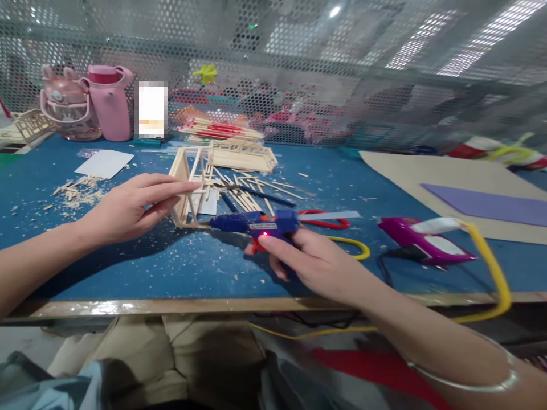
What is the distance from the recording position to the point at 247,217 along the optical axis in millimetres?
218

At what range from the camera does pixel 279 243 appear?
0.209 m

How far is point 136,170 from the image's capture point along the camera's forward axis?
31.1 cm

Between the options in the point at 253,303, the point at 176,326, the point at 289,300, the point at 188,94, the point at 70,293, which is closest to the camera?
the point at 70,293

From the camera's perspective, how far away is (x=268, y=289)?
0.245 metres

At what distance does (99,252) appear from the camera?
0.164 m

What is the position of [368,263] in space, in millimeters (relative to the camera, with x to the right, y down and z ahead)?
(122, 113, 363)

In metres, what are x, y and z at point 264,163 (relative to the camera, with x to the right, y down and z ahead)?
(-0.021, -0.136, 0.495)

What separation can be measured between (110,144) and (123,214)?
42.0cm

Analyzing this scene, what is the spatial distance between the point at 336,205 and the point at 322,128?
1.397ft

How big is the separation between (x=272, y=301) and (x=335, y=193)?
35.2 centimetres

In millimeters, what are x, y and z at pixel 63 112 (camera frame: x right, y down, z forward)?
(-439, -285, 246)

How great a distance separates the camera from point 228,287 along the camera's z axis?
0.723 ft

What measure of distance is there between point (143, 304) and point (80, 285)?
7.7cm

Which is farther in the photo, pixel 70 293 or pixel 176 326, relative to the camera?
pixel 176 326

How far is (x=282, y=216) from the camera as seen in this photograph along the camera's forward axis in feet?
0.685

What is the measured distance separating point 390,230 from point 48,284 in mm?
515

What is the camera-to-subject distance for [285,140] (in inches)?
26.89

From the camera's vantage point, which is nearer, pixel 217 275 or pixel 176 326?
pixel 217 275

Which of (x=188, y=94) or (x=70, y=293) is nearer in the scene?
(x=70, y=293)

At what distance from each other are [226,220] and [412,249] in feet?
0.991

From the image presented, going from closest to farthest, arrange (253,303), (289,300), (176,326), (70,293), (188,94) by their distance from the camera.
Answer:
1. (70,293)
2. (253,303)
3. (289,300)
4. (176,326)
5. (188,94)

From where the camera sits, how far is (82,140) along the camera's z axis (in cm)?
32.3
